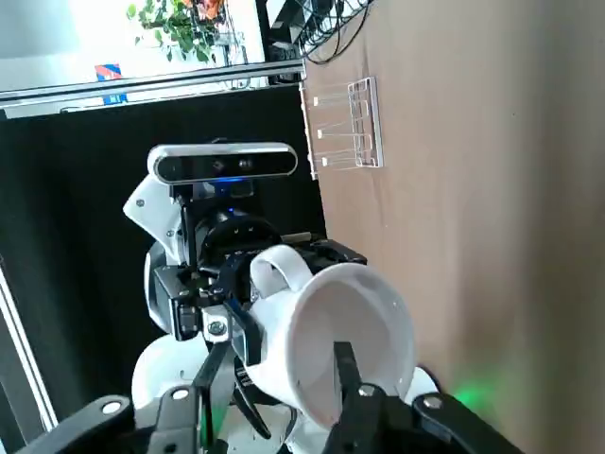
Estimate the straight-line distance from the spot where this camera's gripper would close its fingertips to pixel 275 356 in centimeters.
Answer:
0.9

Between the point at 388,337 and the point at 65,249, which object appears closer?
the point at 388,337

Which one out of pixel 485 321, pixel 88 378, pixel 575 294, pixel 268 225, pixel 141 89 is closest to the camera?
pixel 268 225

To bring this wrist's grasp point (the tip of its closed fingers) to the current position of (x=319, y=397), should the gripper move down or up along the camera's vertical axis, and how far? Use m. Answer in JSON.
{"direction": "down", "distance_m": 0.024}

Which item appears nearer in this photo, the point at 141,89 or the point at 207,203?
the point at 207,203

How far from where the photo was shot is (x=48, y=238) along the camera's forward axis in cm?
130.5

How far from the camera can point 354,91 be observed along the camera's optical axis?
1010mm

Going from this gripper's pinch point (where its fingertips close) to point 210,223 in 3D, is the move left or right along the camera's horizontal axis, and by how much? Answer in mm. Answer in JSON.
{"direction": "left", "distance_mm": 53}

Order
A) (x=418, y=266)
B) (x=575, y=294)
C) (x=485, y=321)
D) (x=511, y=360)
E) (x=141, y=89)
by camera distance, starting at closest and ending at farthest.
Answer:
(x=575, y=294), (x=511, y=360), (x=485, y=321), (x=418, y=266), (x=141, y=89)

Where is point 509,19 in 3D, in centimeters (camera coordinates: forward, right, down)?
(52.9, 29.9, -30.5)

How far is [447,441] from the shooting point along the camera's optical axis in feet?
0.29

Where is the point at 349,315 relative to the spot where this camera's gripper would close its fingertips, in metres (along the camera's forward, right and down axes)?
(0.032, 0.032, -0.010)

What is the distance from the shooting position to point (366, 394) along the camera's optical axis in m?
0.10

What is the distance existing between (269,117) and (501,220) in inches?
43.07

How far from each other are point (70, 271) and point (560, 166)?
4.953 feet

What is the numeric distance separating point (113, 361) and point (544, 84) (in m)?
1.64

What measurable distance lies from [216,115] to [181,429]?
4.836ft

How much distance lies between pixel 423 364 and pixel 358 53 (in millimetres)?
846

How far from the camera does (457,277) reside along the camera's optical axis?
770 millimetres

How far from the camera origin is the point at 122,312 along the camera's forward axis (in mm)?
1448

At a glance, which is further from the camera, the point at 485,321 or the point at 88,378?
the point at 88,378

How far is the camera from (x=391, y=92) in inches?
33.44

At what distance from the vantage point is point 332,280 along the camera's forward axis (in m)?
0.17

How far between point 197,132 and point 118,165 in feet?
1.03

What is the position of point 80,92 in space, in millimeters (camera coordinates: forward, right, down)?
(1241, -762, -467)

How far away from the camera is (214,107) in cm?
143.0

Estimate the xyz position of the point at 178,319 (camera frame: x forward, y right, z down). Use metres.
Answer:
(0.213, -0.073, 0.053)
